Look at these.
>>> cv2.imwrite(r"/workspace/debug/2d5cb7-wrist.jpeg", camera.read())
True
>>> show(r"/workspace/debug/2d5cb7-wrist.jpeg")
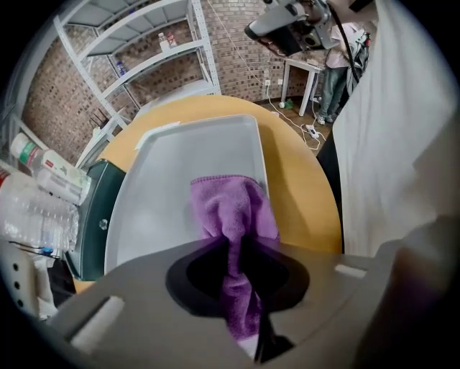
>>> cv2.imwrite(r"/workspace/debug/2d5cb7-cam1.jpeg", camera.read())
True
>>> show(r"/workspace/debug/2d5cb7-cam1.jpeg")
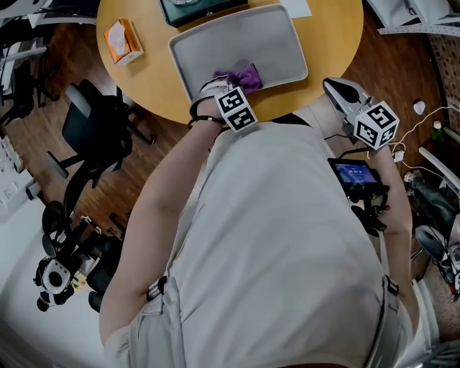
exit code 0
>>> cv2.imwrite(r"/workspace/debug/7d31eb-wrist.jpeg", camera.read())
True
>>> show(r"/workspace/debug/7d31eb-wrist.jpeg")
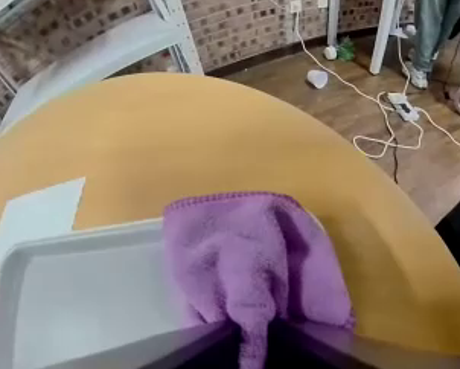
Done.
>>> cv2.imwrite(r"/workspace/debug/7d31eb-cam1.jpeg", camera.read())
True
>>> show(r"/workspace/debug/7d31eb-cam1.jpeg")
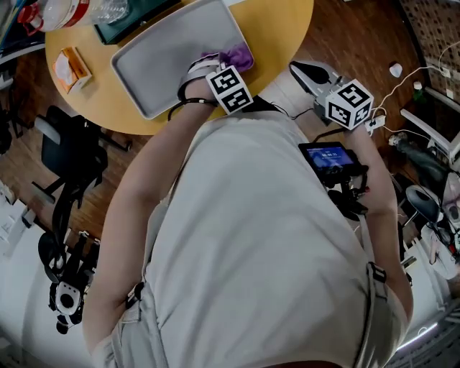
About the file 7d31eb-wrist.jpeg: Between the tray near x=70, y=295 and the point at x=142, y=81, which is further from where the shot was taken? The point at x=142, y=81
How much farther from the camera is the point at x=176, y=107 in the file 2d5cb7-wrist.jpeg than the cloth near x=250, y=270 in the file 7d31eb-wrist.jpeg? 24.6 centimetres
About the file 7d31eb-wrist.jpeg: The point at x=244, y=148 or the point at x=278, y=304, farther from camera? The point at x=244, y=148
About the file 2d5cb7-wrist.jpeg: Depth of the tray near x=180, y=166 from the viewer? 17.4 centimetres
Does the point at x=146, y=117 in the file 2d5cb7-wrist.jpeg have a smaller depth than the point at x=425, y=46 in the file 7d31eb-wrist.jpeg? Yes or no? Yes
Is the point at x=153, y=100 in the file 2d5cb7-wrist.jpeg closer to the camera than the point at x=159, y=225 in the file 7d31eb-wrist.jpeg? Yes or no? No
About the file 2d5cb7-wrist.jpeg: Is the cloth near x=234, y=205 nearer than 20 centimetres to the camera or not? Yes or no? Yes
